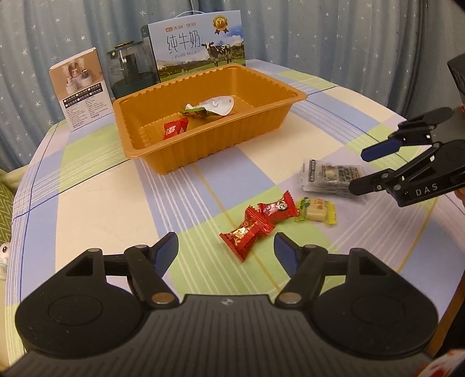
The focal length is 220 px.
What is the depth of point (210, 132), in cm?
26.5
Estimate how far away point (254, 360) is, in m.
0.037
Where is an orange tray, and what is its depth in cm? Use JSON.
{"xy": [262, 110], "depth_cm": 27.0}
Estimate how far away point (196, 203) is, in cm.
24.9
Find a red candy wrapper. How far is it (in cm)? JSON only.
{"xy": [278, 211], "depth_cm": 20.5}
